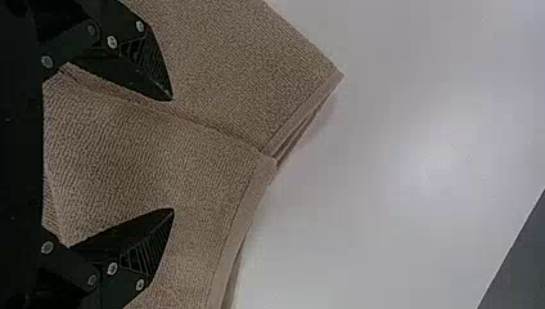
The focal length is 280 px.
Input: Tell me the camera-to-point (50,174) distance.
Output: approximately 18.1 cm
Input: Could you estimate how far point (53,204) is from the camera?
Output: approximately 18.6 cm
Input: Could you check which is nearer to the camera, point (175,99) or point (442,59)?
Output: point (175,99)
